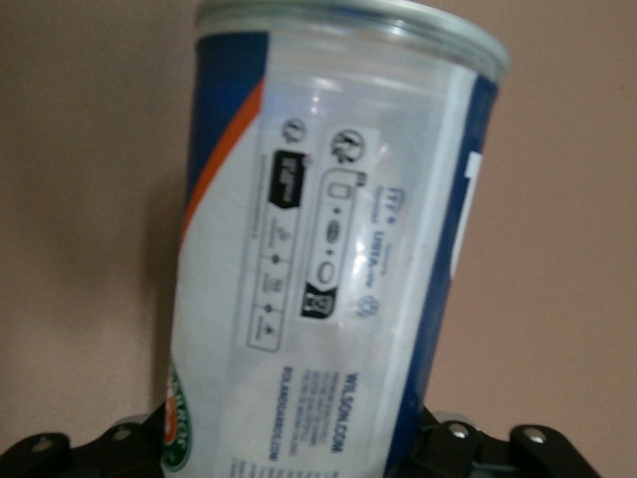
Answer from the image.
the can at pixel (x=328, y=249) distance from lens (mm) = 79
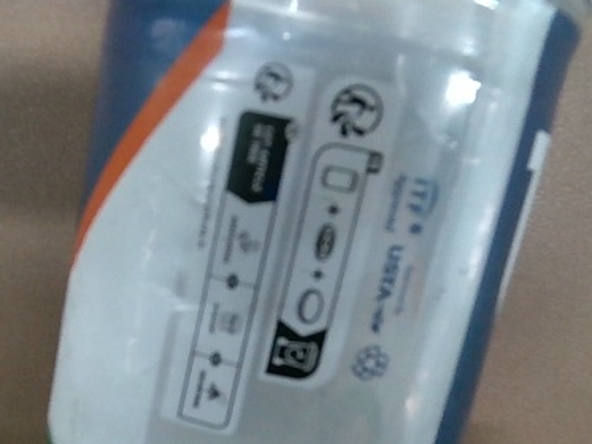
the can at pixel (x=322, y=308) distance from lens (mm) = 79
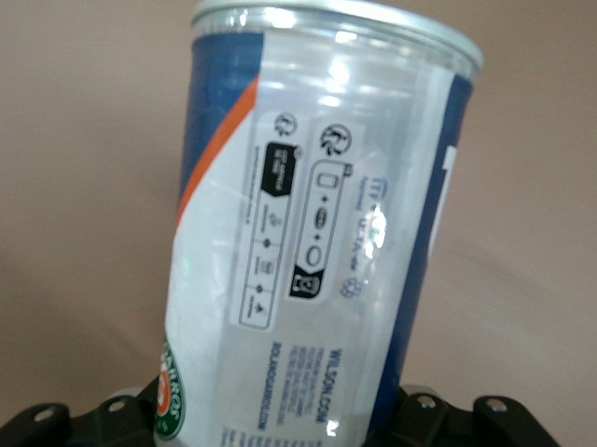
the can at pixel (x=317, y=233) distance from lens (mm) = 83
